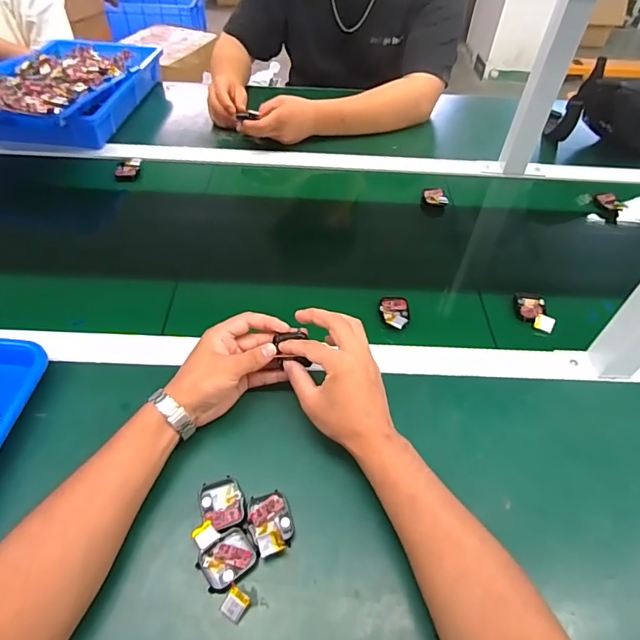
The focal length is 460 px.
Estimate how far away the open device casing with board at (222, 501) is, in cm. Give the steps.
Edges: (222, 479), (222, 532)
Real span ≈ 4.9 cm
Span in the image = 532 − 479 = 53 px
Depth = focal length × real span / span in the image = 460 × 4.9 / 53 = 42.5 cm
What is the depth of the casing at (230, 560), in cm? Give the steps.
Edges: (205, 578), (251, 542)
Real span ≈ 5.1 cm
Span in the image = √((251 − 205)² + (578 − 542)²) = 58 px
Depth = focal length × real span / span in the image = 460 × 5.1 / 58 = 40.4 cm
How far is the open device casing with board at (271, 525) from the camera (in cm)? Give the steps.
Edges: (260, 496), (279, 552)
Real span ≈ 5.4 cm
Span in the image = √((279 − 260)² + (552 − 496)²) = 59 px
Depth = focal length × real span / span in the image = 460 × 5.4 / 59 = 42.1 cm
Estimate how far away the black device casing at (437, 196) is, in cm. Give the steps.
Edges: (422, 198), (447, 198)
Real span ≈ 4.2 cm
Span in the image = 447 − 422 = 25 px
Depth = focal length × real span / span in the image = 460 × 4.2 / 25 = 77.3 cm
